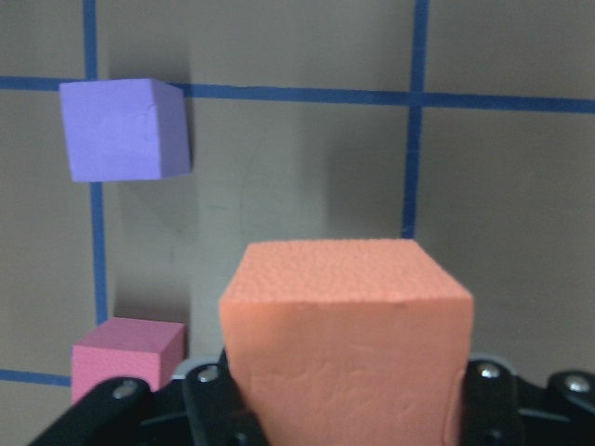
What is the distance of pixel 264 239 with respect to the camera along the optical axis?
318 mm

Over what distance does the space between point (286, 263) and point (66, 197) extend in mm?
261

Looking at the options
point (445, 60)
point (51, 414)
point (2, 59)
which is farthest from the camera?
point (51, 414)

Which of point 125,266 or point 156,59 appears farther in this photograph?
point 125,266

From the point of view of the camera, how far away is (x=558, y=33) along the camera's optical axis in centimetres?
28.3

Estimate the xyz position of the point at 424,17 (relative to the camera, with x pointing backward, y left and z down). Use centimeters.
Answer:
(-28.9, -7.9, -13.6)

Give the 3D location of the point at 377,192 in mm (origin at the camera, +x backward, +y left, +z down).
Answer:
(-307, -51, -20)

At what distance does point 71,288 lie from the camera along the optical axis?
333 mm

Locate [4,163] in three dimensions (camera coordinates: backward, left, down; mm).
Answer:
(-321, 223, -43)

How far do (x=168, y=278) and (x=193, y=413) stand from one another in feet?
0.804

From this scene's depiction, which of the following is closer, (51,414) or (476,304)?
(476,304)

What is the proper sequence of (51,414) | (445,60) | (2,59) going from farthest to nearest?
(51,414) > (2,59) > (445,60)

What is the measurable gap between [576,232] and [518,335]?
0.275ft

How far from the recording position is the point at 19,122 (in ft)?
1.034

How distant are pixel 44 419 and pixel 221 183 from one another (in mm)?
246

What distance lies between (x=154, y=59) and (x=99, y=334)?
199 mm

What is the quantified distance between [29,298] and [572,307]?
406 mm

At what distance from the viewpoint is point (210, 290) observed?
0.325 meters

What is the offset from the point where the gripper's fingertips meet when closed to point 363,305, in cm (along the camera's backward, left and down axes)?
(5.6, -0.2, -1.9)

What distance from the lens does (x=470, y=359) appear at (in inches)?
4.36

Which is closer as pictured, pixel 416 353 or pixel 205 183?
pixel 416 353

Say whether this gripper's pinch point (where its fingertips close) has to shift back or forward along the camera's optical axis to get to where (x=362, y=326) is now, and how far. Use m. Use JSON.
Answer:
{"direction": "back", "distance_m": 0.055}

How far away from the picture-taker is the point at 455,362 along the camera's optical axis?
0.106m

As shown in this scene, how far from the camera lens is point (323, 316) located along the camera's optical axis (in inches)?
4.07

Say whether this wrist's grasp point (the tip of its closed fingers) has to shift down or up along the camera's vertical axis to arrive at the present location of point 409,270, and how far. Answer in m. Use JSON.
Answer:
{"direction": "up", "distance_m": 0.025}

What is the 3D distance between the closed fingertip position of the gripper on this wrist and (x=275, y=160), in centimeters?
17.3

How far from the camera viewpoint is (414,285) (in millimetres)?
111
